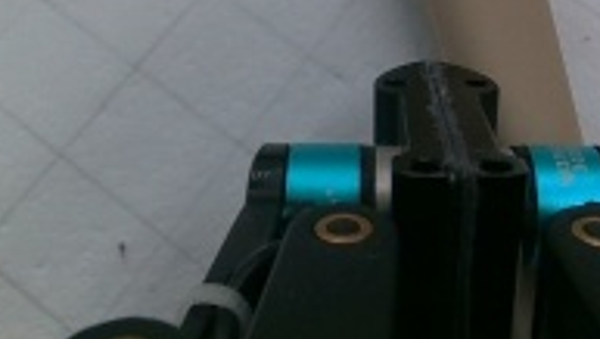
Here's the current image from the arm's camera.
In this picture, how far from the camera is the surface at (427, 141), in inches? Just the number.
3.2
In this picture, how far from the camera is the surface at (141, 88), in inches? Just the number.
4.8
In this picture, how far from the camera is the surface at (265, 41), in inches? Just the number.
4.8
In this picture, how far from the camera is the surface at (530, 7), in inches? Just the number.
3.8
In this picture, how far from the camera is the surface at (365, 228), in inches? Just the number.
2.8
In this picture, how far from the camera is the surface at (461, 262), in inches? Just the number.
3.0
